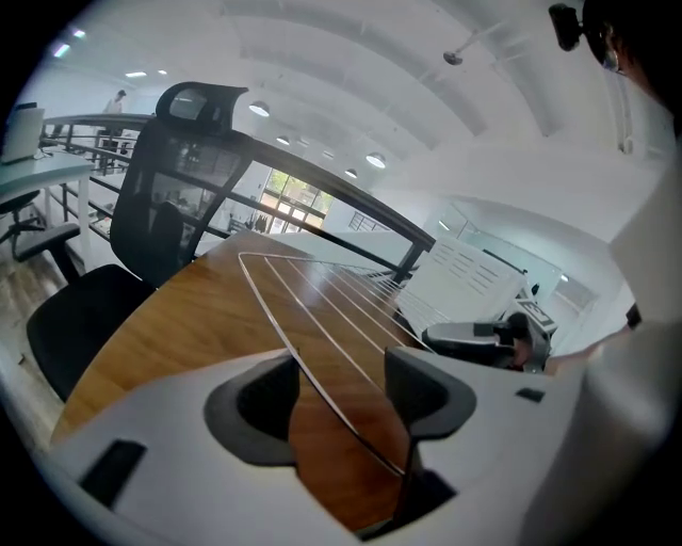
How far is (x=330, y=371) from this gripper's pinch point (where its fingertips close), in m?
0.137

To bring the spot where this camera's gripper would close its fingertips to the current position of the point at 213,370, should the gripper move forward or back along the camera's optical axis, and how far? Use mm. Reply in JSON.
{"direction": "back", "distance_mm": 48}

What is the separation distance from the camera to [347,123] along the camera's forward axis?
3627 mm

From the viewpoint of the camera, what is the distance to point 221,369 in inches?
2.54

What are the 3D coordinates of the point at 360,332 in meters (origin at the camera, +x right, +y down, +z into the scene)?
(0.038, 0.127, 0.320)

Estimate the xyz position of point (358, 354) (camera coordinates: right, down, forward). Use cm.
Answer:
(2.9, 14.6, 26.2)

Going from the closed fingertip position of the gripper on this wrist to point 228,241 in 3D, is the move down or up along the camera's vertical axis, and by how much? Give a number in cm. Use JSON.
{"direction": "up", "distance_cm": 12.9}

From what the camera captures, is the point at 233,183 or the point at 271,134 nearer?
the point at 233,183

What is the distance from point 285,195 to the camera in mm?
5908

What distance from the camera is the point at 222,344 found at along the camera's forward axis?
0.532 feet

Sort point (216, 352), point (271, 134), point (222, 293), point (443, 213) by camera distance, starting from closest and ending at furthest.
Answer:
point (216, 352), point (222, 293), point (443, 213), point (271, 134)

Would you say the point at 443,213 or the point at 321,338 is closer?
the point at 321,338

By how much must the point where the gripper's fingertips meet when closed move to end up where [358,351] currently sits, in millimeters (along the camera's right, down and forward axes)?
(21, 91, 159)

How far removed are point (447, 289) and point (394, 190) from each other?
513.7 centimetres

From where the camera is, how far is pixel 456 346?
129 mm

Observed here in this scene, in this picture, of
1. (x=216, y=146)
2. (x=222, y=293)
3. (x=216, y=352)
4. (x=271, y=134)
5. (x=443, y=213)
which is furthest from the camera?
(x=271, y=134)

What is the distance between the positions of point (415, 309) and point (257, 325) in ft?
1.287

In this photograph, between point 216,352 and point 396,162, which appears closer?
point 216,352

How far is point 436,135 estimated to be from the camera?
2795 millimetres

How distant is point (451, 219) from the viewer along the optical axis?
3.560 meters

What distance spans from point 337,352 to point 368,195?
0.586 m

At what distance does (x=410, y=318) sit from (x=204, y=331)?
45.9cm

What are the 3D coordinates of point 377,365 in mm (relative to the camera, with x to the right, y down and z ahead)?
(63, 167, 257)

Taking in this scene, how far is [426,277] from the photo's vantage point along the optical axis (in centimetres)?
42.4

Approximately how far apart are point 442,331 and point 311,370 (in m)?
0.171

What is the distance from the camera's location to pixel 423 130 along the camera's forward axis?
2.851 metres

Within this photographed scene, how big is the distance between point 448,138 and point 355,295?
14.834 ft
